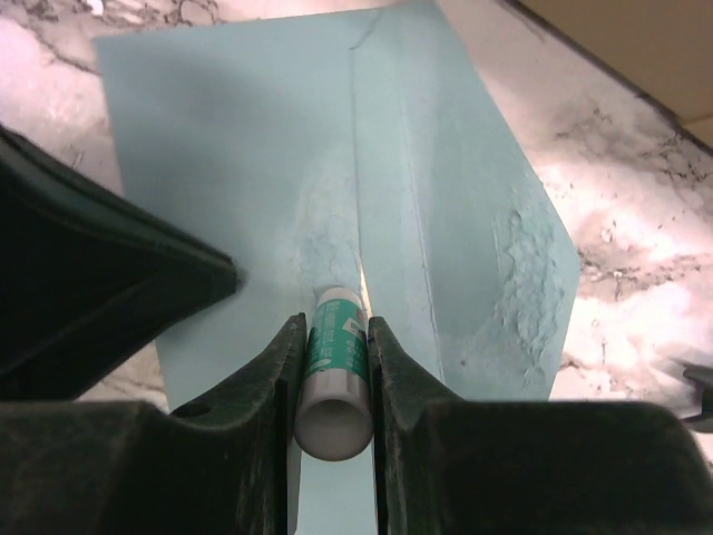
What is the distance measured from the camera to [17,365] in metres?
0.110

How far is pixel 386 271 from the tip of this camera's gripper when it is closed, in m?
0.039

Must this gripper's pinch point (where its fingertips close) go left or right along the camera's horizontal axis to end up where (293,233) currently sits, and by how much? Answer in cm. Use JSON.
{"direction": "left", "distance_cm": 2.0}

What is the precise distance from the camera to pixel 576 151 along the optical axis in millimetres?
190

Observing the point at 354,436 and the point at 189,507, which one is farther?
the point at 354,436

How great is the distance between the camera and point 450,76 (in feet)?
0.589

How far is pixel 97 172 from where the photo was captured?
162 mm

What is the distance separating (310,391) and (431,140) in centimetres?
11.9

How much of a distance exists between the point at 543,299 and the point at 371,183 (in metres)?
0.082

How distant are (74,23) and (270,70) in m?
0.072

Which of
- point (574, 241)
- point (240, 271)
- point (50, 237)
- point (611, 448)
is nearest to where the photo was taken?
point (611, 448)

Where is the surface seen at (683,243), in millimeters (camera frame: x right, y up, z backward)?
(150, 13, -200)

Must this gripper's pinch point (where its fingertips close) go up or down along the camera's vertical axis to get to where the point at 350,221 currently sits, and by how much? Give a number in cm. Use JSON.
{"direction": "up", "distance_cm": 3.9}

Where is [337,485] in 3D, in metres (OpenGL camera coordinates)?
(-0.010, -0.089, -0.180)

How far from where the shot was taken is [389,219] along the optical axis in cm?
17.8

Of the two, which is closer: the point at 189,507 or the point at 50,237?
the point at 189,507

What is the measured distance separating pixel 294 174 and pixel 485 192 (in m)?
0.078

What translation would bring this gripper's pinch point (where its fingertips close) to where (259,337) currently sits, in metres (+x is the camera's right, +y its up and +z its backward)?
(-0.034, -0.007, -0.024)

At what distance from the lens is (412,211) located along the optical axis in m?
0.179

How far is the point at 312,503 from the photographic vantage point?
179 mm

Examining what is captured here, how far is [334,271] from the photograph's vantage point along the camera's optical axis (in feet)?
0.578

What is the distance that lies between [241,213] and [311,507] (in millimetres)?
123

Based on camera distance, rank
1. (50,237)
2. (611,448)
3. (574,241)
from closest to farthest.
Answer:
(611,448), (50,237), (574,241)

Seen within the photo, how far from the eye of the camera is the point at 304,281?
17.4 cm

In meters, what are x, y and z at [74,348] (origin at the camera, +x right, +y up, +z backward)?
(-0.081, -0.022, -0.122)

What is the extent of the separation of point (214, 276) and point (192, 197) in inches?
1.46

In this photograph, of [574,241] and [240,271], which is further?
[574,241]
